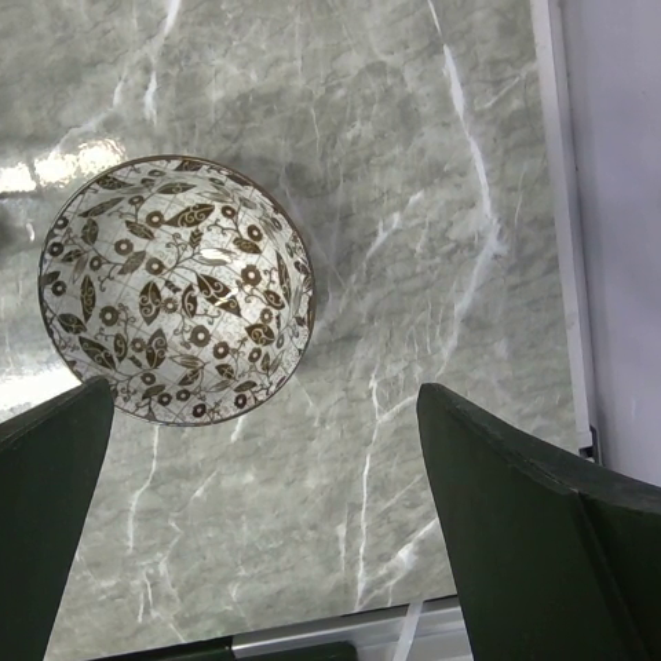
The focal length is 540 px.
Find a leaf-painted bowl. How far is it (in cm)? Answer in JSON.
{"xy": [176, 288], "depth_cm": 27.6}
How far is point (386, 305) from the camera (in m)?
0.285
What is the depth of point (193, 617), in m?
0.351
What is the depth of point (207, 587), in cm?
34.3
